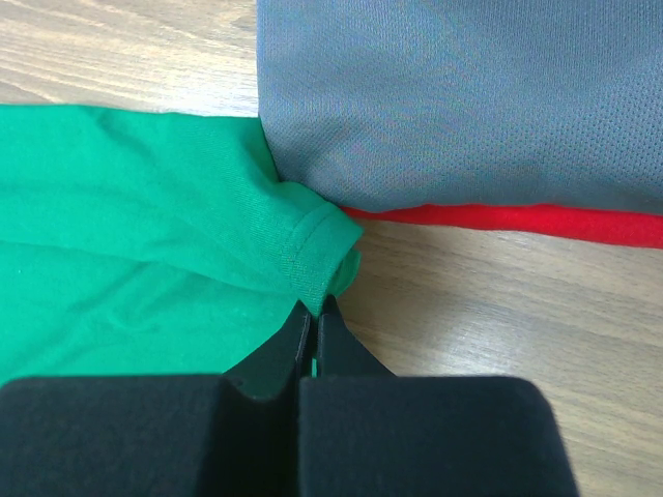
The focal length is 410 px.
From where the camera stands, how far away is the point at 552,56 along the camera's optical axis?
12.2 centimetres

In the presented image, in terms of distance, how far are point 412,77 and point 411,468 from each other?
0.138m

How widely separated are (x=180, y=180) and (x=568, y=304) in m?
0.198

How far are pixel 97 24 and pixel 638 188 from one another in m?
0.281

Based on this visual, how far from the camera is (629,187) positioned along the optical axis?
0.122 metres

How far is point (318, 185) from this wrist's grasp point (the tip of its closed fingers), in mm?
52

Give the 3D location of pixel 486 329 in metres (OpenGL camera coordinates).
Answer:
(0.077, -0.040, -0.204)

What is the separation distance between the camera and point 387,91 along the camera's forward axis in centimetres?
14.7

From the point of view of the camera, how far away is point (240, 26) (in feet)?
0.702

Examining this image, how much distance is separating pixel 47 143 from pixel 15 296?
10.7 cm

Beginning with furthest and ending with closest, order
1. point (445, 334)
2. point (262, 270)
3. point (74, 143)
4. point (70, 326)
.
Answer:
point (70, 326) → point (74, 143) → point (445, 334) → point (262, 270)

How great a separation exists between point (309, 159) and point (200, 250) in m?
0.086

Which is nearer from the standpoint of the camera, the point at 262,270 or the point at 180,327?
the point at 262,270

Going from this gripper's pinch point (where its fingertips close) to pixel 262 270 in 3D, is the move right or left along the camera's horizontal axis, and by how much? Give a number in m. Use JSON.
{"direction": "left", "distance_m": 0.026}

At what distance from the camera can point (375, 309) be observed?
0.217 meters

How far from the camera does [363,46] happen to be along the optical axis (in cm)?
15.1

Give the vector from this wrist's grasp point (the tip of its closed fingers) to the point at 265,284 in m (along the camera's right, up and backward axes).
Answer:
(-0.028, 0.003, -0.055)

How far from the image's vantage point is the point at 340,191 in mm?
165

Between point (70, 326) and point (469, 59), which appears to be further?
point (70, 326)

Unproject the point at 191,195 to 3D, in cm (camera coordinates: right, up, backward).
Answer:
(-7.0, 2.7, -19.8)

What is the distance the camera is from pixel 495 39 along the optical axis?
12.9cm

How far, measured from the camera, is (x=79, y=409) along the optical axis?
3.3 centimetres

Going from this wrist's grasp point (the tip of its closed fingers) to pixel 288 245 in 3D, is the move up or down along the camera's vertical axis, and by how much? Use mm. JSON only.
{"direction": "up", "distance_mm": 21}

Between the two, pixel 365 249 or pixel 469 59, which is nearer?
pixel 469 59

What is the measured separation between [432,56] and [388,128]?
0.028m

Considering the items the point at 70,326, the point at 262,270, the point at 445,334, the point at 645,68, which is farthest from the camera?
the point at 70,326

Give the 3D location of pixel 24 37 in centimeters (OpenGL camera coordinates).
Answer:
(-19.2, 13.2, -25.0)
